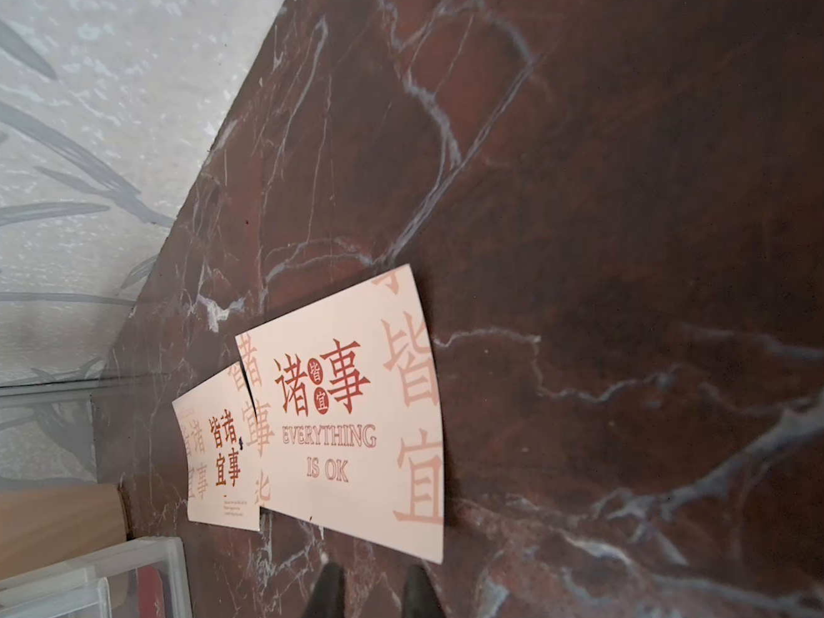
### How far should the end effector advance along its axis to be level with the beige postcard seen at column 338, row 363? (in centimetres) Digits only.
9.9

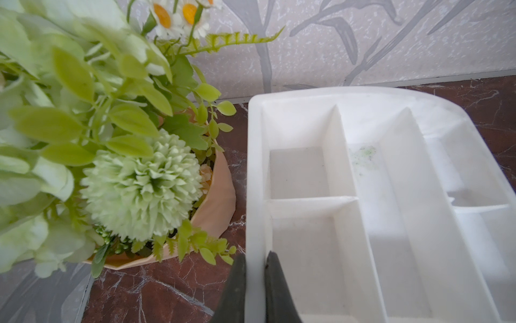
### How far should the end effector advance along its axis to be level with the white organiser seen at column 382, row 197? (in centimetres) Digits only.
5.8

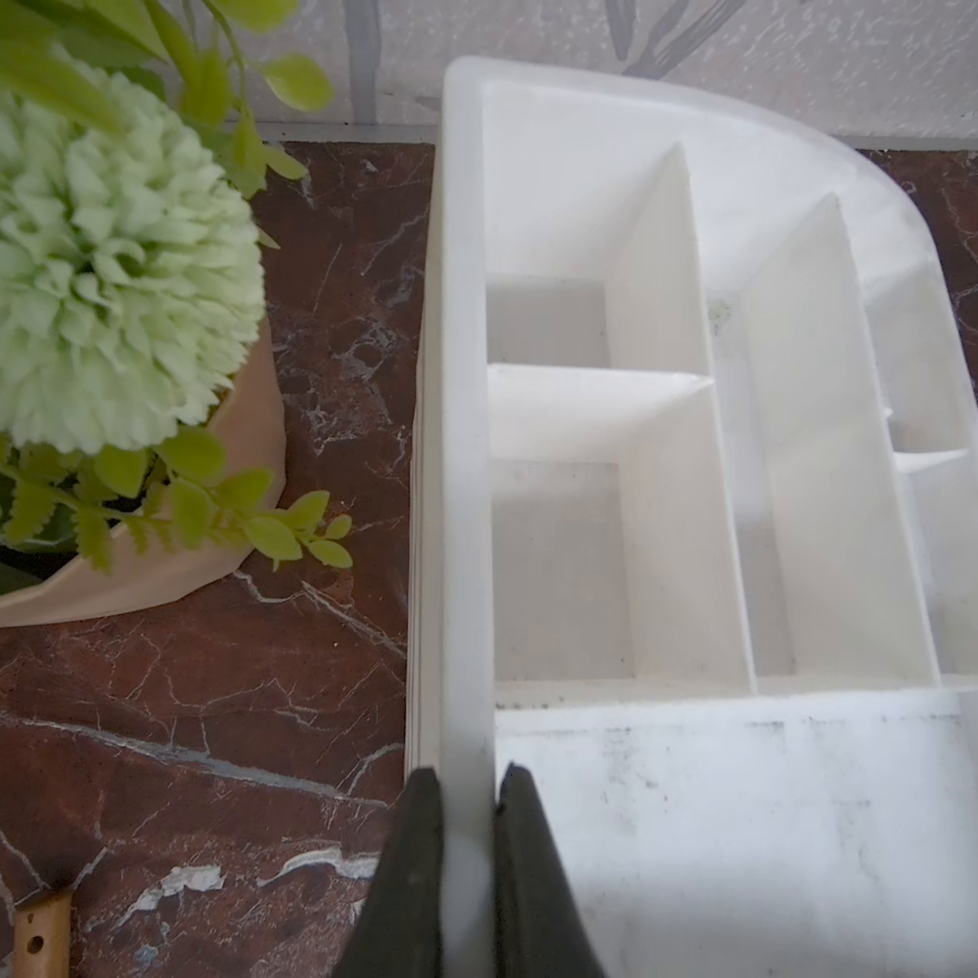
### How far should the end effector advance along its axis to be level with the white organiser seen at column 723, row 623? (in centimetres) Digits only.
4.1

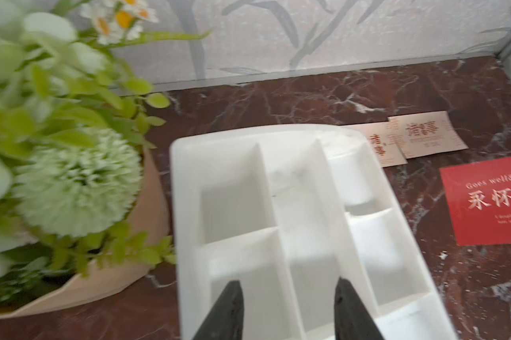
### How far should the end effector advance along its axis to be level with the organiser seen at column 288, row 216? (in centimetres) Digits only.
11.6

